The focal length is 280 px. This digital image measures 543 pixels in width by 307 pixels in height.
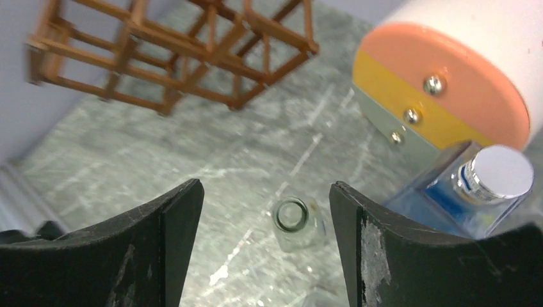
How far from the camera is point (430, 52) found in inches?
11.29

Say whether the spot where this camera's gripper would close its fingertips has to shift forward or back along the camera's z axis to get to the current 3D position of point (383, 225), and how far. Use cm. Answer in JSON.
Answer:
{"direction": "back", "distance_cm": 6.6}

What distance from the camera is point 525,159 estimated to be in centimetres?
16.7

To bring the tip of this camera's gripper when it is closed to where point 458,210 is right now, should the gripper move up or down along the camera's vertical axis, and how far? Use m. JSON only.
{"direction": "down", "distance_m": 0.022}

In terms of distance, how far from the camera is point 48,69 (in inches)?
18.18

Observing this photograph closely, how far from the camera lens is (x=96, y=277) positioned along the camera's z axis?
64 mm

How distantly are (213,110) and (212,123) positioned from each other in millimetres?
30

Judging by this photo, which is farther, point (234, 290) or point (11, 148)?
point (11, 148)

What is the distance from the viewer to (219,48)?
392 mm

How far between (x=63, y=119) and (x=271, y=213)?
1.736 ft

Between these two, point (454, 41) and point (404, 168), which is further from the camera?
point (404, 168)

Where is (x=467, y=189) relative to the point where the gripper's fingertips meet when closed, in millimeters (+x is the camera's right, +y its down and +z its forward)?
(131, 6, 31)

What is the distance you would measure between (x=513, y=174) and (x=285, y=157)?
0.377 m

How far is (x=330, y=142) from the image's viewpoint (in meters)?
0.517

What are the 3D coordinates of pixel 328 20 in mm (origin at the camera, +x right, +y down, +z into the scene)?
(116, -291, 613)

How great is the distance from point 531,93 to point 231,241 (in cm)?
44.2

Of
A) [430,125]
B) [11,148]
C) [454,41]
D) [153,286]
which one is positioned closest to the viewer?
[153,286]

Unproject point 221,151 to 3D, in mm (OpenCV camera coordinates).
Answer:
(-108, -2, 543)

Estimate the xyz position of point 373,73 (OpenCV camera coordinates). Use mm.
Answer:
(136, -110, 388)

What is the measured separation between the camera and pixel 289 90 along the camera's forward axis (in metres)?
0.567

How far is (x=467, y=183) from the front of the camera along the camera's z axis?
0.177 meters

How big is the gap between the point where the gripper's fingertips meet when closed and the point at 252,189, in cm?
36.4

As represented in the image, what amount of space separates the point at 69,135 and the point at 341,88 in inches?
23.57

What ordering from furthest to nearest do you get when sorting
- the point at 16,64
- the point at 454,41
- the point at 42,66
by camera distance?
the point at 16,64 > the point at 42,66 > the point at 454,41

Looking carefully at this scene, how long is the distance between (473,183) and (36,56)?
0.569 meters

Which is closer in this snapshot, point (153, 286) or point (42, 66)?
point (153, 286)

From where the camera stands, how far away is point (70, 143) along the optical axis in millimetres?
602
